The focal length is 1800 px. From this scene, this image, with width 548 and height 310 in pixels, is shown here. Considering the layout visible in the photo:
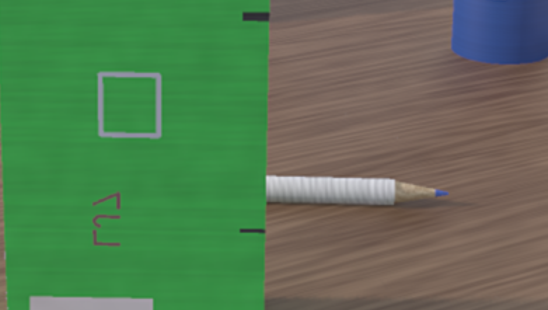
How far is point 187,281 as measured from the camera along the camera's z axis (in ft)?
2.223

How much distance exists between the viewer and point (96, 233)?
671mm

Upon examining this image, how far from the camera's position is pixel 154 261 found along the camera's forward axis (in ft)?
2.214

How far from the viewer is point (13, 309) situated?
0.682 m

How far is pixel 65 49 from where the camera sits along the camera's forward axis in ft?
2.120

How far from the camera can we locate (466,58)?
1068 millimetres

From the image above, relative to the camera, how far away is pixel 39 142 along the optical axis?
658mm

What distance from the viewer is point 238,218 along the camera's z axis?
0.669 metres
